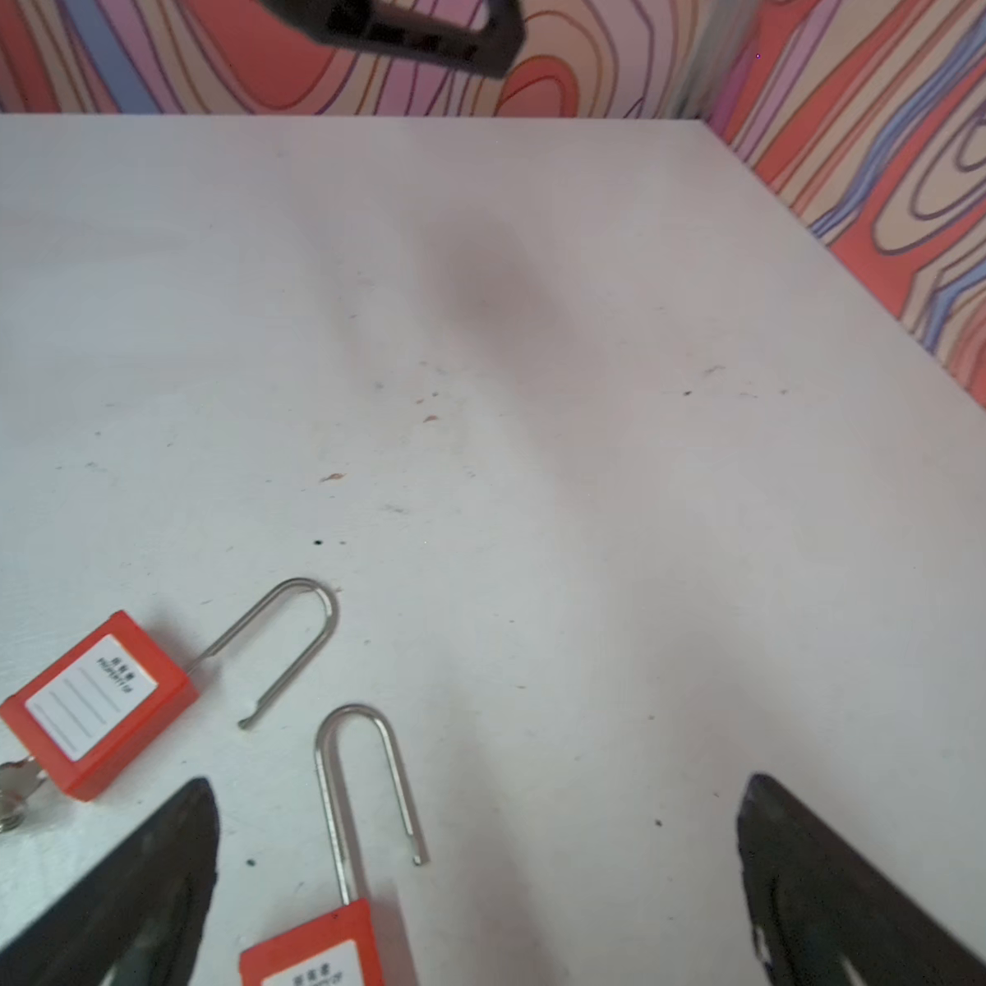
**Question:** Robot self-check: advance 1.6 cm in gripper direction; still short of the orange plastic padlock at (324, 953)? (Y/N)
**Answer:** Y

**Question:** Which way to the orange plastic padlock at (324, 953) from the tool tip, left or right?
**Answer:** left

